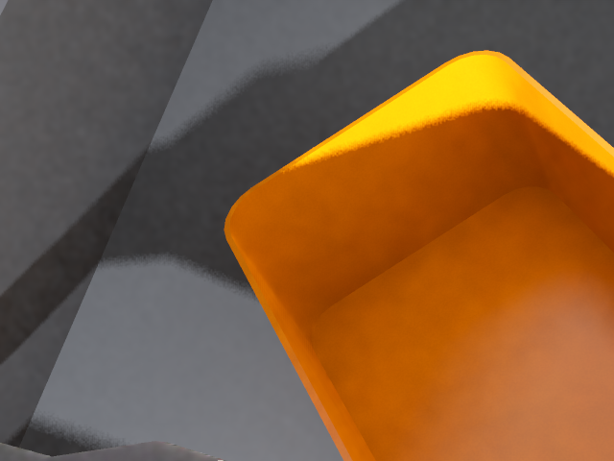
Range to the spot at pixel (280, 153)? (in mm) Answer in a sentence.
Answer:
It's about 513 mm away.
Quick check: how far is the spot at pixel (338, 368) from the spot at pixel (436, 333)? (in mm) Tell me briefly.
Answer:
About 45 mm, straight-line.
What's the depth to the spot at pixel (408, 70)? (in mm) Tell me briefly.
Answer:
Somewhere near 526 mm.
